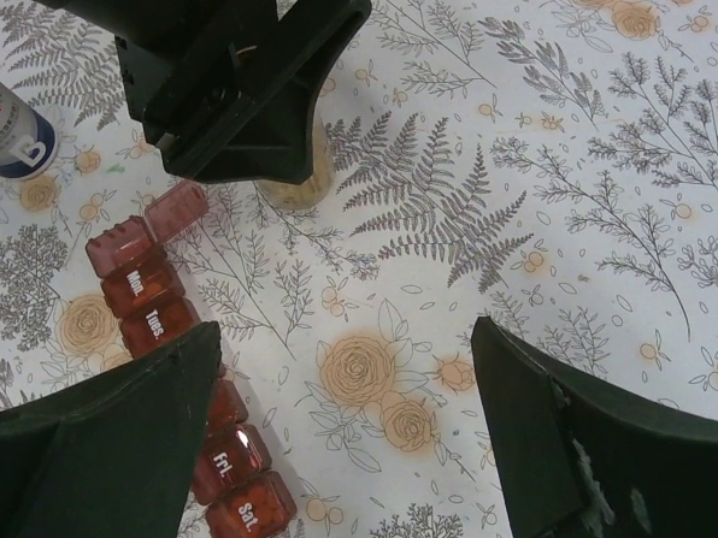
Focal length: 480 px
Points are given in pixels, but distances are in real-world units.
Between the point at 576,129 and the point at 570,117, the distance is 9 mm.
Between the point at 376,353 and the point at 56,216, the distance is 235 mm.
Between the point at 516,19 and the point at 109,216, the distance is 310 mm.
The picture puts the point at 109,216 at a depth of 312 mm.
